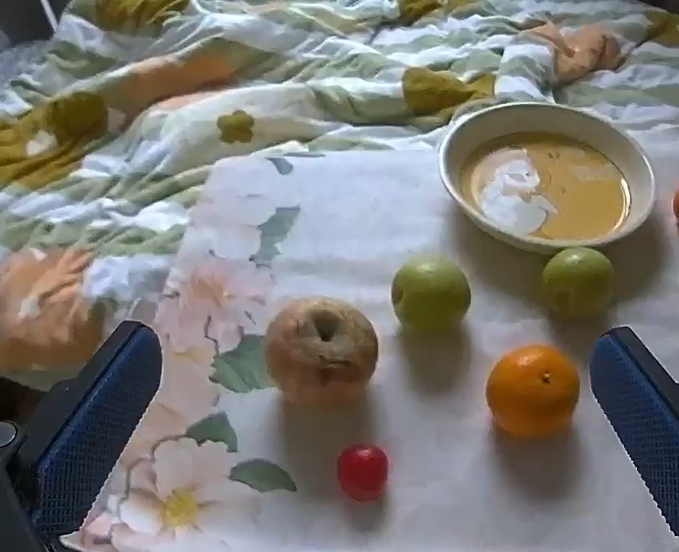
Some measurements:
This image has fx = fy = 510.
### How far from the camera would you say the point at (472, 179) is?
45.0 centimetres

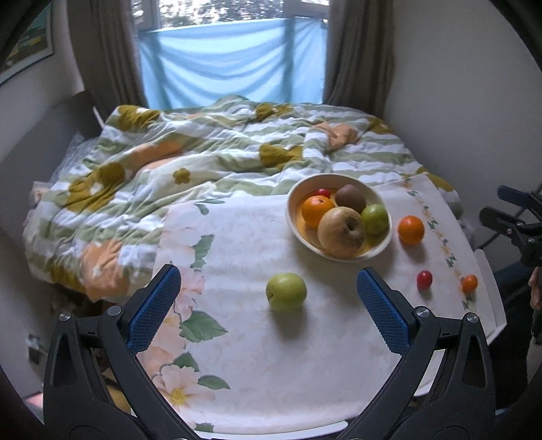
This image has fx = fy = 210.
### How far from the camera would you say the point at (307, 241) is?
33.6 centimetres

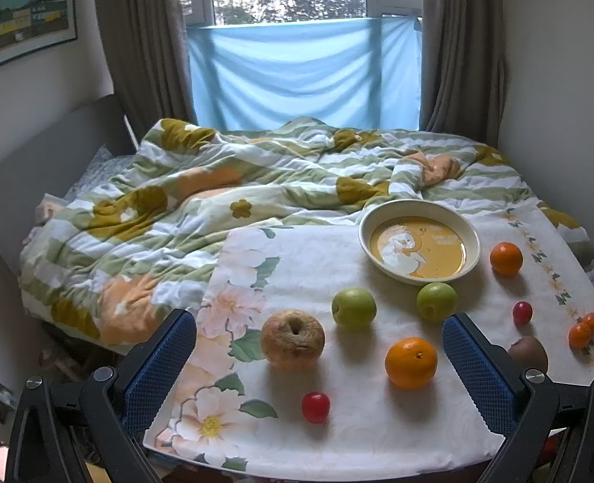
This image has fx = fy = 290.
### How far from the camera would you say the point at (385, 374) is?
29.9 centimetres

